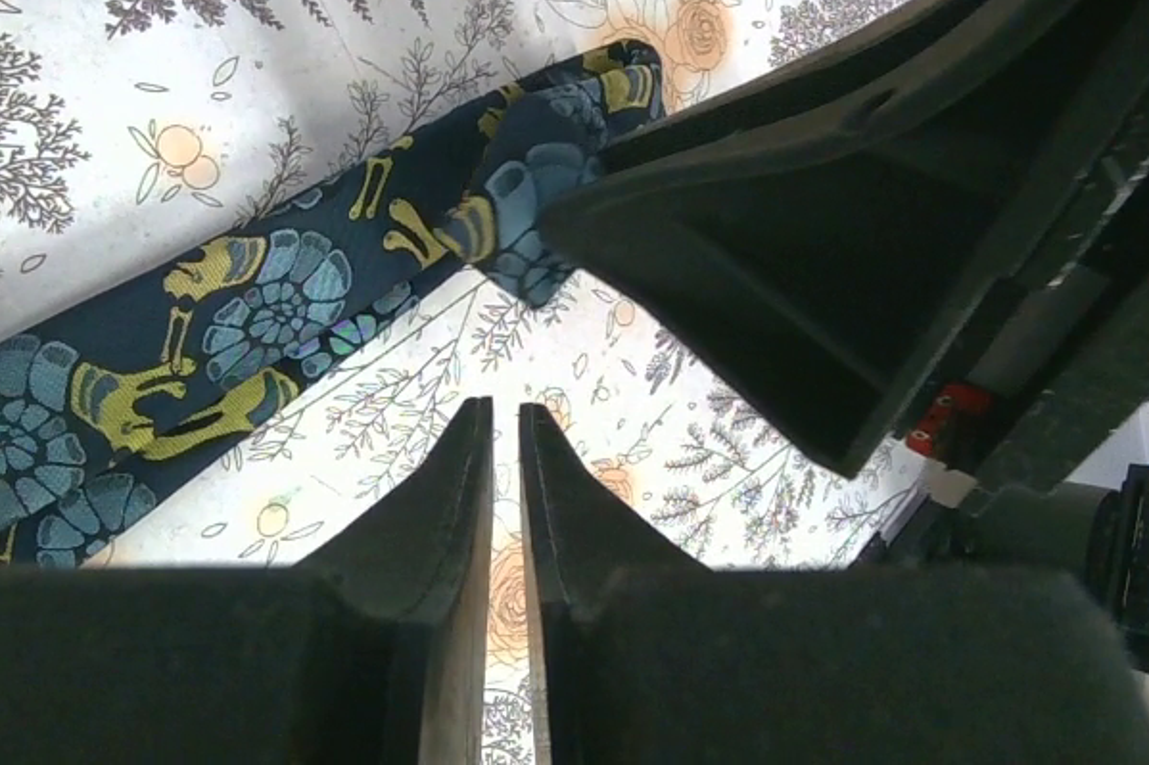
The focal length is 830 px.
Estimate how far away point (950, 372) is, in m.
0.135
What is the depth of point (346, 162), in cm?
21.7
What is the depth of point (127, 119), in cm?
18.4
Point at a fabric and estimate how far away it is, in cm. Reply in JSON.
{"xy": [68, 424], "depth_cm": 16.8}
